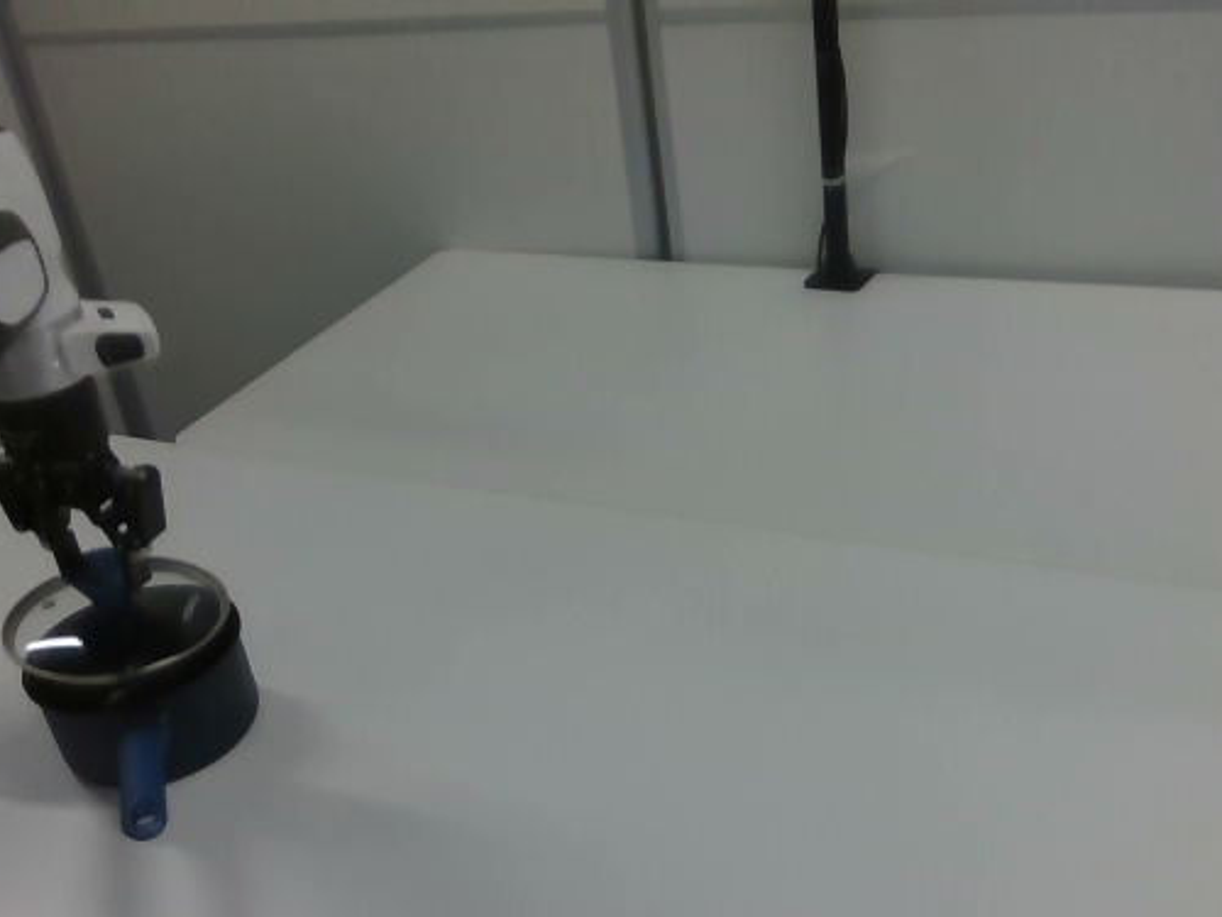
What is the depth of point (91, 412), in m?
1.07
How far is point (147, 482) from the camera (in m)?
1.10
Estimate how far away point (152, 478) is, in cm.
109.9
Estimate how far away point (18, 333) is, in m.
0.95
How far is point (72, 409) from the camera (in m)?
1.06
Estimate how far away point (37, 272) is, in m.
0.97
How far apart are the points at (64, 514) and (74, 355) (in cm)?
16.7
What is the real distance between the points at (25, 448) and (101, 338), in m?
0.10
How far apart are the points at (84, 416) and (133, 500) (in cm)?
6.9
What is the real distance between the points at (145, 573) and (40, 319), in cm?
22.1
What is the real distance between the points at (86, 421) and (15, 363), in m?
0.07
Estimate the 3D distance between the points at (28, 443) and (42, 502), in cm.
7.2
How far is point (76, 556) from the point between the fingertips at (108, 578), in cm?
3.3
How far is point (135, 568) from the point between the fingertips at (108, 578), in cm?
4.1
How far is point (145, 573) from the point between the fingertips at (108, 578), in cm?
4.2
